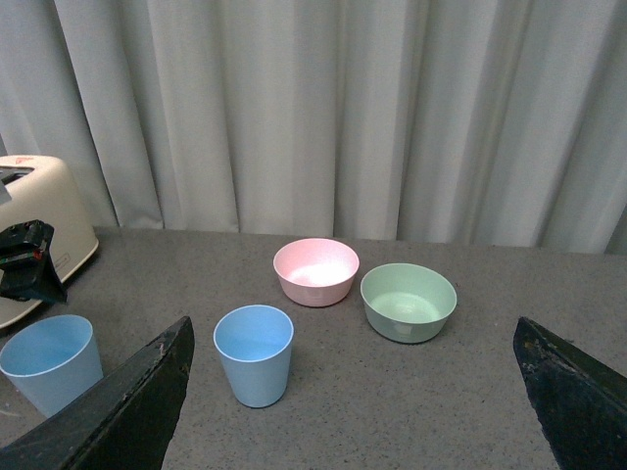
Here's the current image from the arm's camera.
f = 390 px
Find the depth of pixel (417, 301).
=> roughly 53.3 cm
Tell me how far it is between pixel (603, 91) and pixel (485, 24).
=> roughly 21.4 cm
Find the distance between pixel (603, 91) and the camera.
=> roughly 56.8 cm
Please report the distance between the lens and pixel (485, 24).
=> roughly 51.8 cm
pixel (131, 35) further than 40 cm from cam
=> yes
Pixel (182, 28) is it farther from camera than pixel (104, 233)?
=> no
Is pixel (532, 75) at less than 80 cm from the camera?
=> yes
